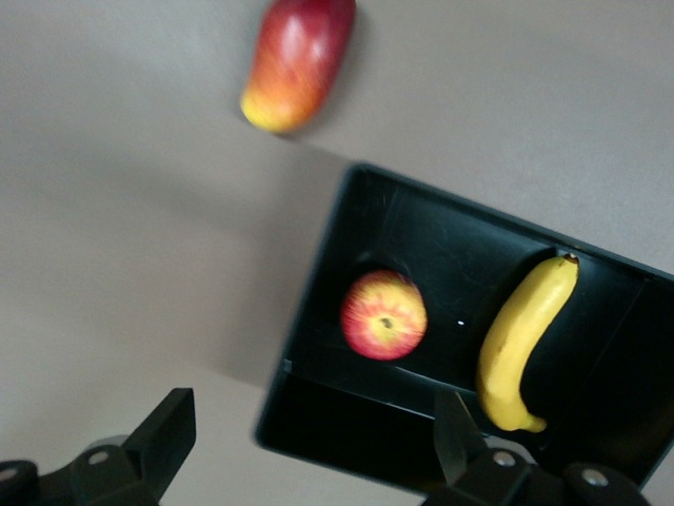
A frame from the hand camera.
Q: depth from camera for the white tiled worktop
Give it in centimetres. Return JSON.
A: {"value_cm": null}
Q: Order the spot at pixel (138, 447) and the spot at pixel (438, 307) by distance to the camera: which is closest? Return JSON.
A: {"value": "spot at pixel (138, 447)"}
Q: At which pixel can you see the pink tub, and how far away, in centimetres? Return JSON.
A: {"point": null, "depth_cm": null}
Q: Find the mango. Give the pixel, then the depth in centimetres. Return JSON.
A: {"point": [299, 59], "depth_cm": 28.7}
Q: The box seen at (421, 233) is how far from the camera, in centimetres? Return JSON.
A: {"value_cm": 38.0}
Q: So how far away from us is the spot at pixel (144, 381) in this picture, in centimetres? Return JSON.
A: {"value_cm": 43.3}
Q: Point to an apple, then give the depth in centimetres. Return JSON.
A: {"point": [383, 315], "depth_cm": 32.9}
